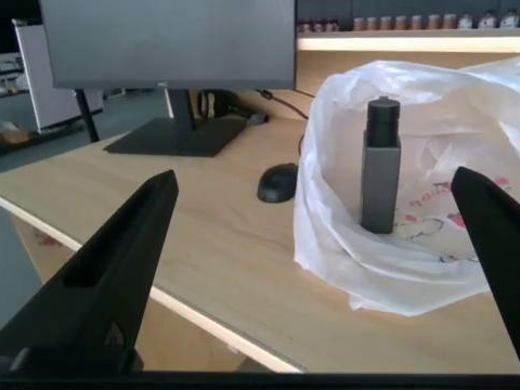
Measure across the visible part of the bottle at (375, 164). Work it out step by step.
Physical size ≈ 3.5 cm
Endpoints: (362, 164), (398, 166)
Apparent size = √((398 - 362)² + (166 - 164)²) = 36 px
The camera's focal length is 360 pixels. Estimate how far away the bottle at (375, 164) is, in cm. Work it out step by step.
Depth = focal length · physical size / apparent size = 360 · 3.5 / 36 = 35.0 cm
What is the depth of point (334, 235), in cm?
31.7
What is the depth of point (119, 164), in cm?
60.2
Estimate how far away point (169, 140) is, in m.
0.67
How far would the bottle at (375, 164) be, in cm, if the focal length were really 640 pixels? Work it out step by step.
Depth = focal length · physical size / apparent size = 640 · 3.5 / 36 = 62.2 cm
